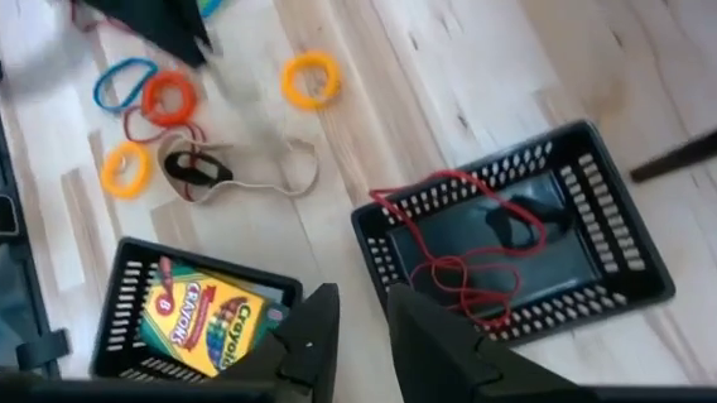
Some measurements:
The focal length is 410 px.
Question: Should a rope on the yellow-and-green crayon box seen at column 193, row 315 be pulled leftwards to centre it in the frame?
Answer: no

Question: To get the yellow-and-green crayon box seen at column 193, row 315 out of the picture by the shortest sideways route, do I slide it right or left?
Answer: left

